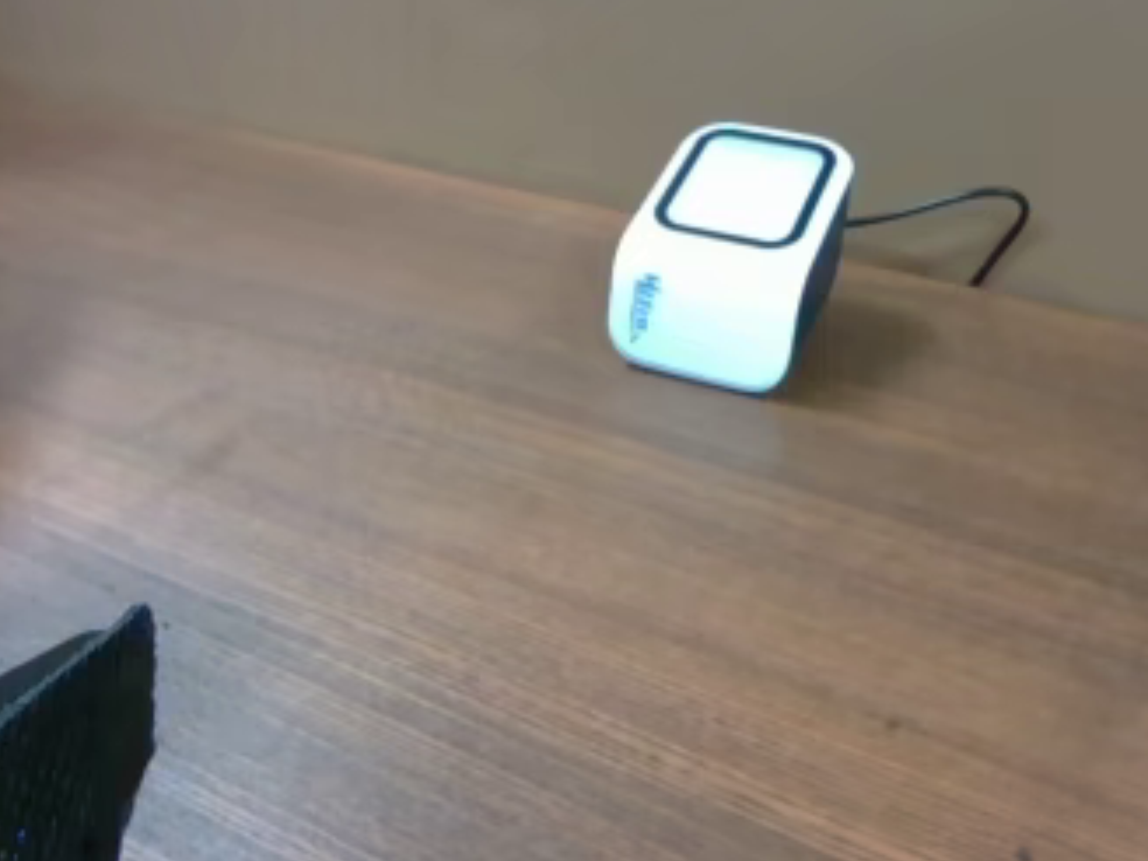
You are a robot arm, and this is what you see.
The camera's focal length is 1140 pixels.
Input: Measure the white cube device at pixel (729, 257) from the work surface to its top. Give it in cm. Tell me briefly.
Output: The white cube device at pixel (729, 257) rises 9 centimeters from the work surface.
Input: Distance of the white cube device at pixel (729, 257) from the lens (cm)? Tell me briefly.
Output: The camera sees the white cube device at pixel (729, 257) at a depth of 50 centimeters.
